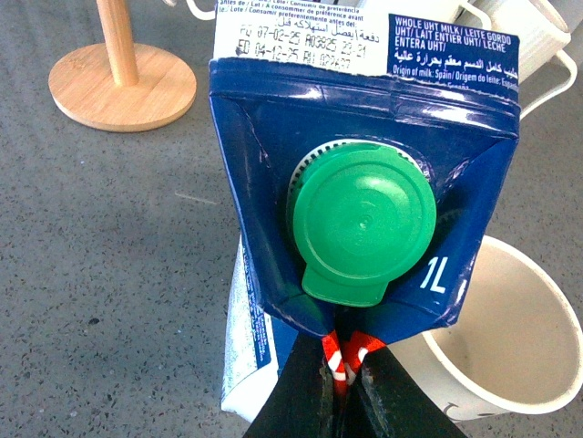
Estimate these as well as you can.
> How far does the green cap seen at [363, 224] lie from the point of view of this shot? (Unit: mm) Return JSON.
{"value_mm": 77}
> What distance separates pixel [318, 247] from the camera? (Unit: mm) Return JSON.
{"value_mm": 77}
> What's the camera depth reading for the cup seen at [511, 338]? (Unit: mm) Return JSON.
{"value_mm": 220}
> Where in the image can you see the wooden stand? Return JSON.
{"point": [122, 82]}
